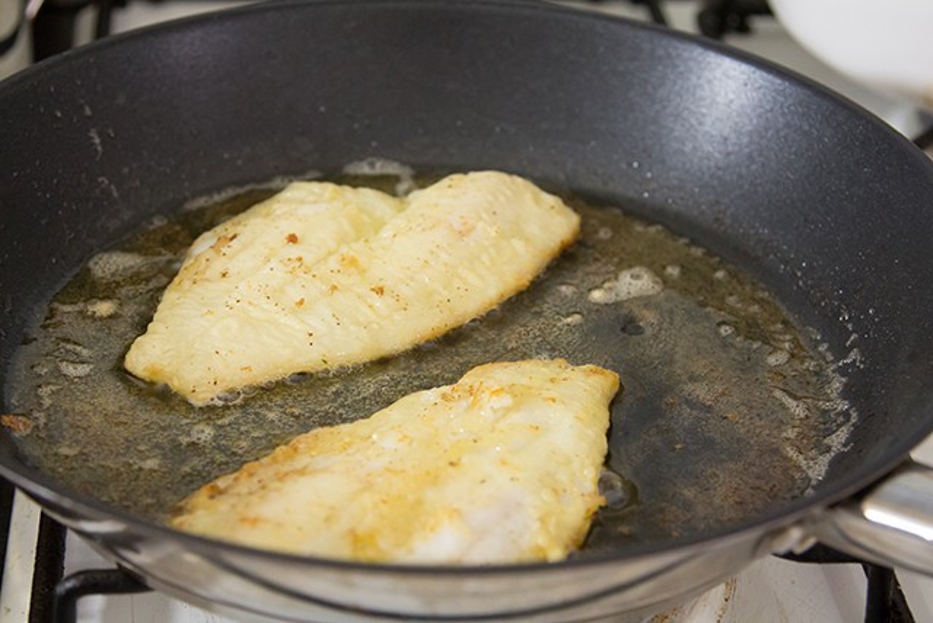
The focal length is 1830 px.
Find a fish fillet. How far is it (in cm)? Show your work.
Position in the image: (344, 277)
Endpoints: (130, 352), (572, 212)
Apparent span = √((572 − 130)² + (352 − 212)²) = 464 px
True span ≈ 13.5 cm
Depth = focal length × true span / apparent span = 1830 × 13.5 / 464 = 53.2 cm
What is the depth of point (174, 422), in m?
0.494
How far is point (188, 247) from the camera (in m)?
0.555
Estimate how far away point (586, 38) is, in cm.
59.6
